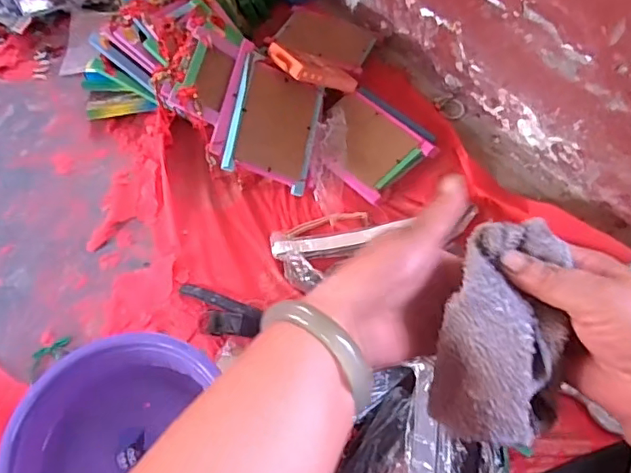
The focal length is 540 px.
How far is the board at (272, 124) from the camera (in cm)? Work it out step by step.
Edges: (252, 52), (224, 170)
True size ≈ 21.5 cm
Size in pixels = sqrt((252 - 224)^2 + (170 - 52)^2) = 121 px
Depth = focal length * true size / size in pixels = 540 * 21.5 / 121 = 96.0 cm
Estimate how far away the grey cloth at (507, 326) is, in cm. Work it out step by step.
Edges: (533, 217), (494, 444)
True size ≈ 13.3 cm
Size in pixels = sqrt((533 - 494)^2 + (444 - 217)^2) = 230 px
Depth = focal length * true size / size in pixels = 540 * 13.3 / 230 = 31.2 cm
